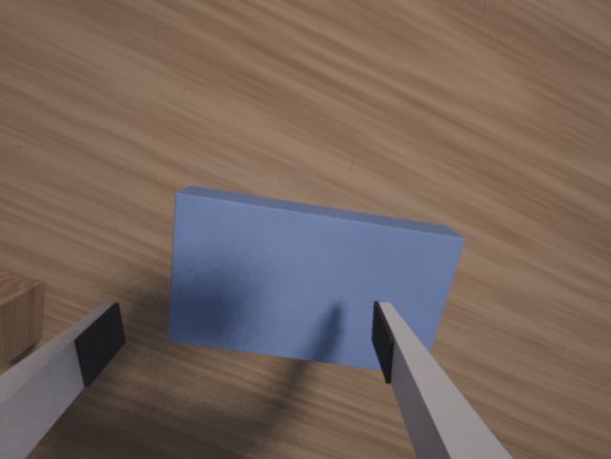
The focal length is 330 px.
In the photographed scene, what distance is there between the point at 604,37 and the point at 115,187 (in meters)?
0.24

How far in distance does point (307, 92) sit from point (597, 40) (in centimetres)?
13.2

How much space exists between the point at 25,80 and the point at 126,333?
137 millimetres

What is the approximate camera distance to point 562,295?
0.18m

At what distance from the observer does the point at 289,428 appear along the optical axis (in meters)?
0.21

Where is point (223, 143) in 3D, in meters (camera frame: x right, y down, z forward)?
(-0.040, -0.042, 0.162)

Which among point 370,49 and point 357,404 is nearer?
point 370,49

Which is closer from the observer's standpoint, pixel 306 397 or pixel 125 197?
pixel 125 197

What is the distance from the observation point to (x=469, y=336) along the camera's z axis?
0.632 feet

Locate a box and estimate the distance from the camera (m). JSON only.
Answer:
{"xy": [301, 276], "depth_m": 0.158}

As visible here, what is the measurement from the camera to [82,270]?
18.1 cm

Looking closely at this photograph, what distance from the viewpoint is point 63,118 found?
0.522ft

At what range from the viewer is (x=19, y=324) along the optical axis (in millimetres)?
172

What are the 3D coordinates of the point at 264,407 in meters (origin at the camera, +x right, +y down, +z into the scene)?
(-0.025, 0.111, 0.208)

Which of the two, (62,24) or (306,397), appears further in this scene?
(306,397)

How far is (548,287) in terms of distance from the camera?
0.603ft

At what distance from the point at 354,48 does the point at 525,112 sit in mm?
87

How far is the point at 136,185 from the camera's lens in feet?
0.55
